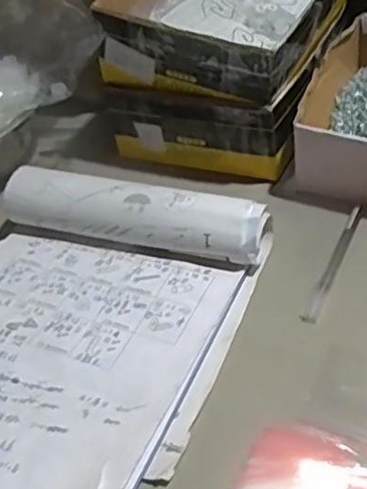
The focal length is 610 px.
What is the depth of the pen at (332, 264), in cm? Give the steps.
Opposite edges: (359, 204), (307, 322)
True size parallel to the image plane ≈ 10.1 cm
Apparent size = sqrt((359 - 307)^2 + (322 - 204)^2) = 129 px
Distance from the camera = focal length * true size / apparent size = 610 * 10.1 / 129 = 47.8 cm
